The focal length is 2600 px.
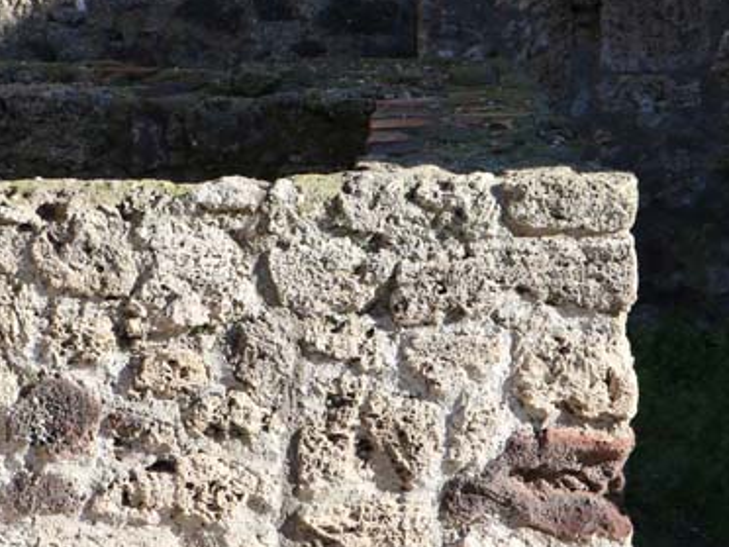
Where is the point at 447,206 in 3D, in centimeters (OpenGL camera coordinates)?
(14, 12, -449)

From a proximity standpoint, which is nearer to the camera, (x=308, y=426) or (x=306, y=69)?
(x=308, y=426)

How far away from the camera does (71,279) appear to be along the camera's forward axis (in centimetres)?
451

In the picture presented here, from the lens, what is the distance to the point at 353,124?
5.72m

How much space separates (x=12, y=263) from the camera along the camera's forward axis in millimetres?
4505

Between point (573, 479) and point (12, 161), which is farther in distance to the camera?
point (12, 161)

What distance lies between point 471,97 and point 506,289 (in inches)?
42.4

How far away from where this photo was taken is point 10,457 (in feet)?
15.0

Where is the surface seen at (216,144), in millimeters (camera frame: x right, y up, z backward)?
(-332, 291, -5869)

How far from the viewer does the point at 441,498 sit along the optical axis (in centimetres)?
460

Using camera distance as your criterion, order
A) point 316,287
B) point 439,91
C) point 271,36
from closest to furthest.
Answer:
1. point 316,287
2. point 439,91
3. point 271,36

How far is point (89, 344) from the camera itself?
4531 millimetres

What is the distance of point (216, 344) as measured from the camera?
14.9 ft

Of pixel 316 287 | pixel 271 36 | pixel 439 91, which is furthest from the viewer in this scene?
pixel 271 36

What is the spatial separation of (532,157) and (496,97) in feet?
2.25

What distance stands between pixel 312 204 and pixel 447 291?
11.0 inches

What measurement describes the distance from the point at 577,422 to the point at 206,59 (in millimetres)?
2918

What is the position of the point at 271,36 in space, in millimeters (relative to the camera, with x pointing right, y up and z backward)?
(-259, 661, -7254)

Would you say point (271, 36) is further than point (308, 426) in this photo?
Yes

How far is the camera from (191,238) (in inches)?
177

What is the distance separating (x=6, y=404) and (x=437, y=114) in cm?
122

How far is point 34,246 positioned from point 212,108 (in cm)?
145

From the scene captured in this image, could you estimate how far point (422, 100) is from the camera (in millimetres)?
5504
